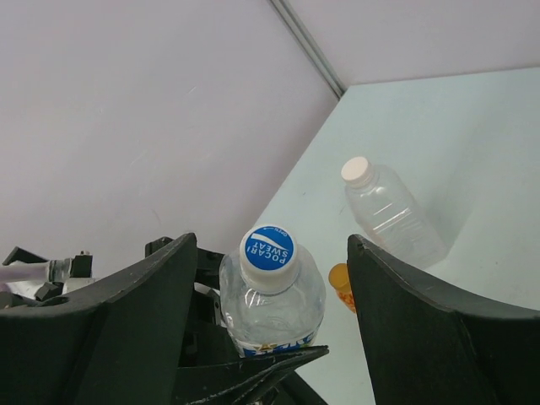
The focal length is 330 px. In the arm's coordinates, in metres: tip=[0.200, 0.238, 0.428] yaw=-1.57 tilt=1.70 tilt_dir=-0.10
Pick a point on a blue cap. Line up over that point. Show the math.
Blue cap: pixel (268, 247)
Going straight down, the gripper lands: below the image
Error right in the image ≈ -0.017 m
Error up in the image ≈ 0.018 m
Image right, in the arm's axes = (cos(yaw), sin(yaw)) = (cos(-1.57), sin(-1.57)) = (0.001, -1.000)
Image up, in the arm's axes = (-sin(yaw), cos(yaw)) = (1.000, 0.001)
Move = error right · image right + error up · image up = -0.017 · (0.001, -1.000) + 0.018 · (1.000, 0.001) = (0.018, 0.017) m
New position = tip + move = (0.200, 0.238) + (0.018, 0.017) = (0.218, 0.255) m
Length of the move = √(0.018² + 0.017²) = 0.025 m
Lined up before the move (within 0.02 m)? 0.025 ≥ 0.02, so no
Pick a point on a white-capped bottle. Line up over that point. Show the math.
White-capped bottle: pixel (392, 215)
Going straight down, the gripper lands: below the image
Error right in the image ≈ 0.005 m
Error up in the image ≈ 0.216 m
Image right, in the arm's axes = (cos(yaw), sin(yaw)) = (cos(-1.57), sin(-1.57)) = (0.001, -1.000)
Image up, in the arm's axes = (-sin(yaw), cos(yaw)) = (1.000, 0.001)
Move = error right · image right + error up · image up = 0.005 · (0.001, -1.000) + 0.216 · (1.000, 0.001) = (0.216, -0.005) m
New position = tip + move = (0.200, 0.238) + (0.216, -0.005) = (0.416, 0.233) m
Length of the move = √(0.216² + (-0.005)²) = 0.216 m
Lined up before the move (within 0.02 m)? 0.216 ≥ 0.02, so no
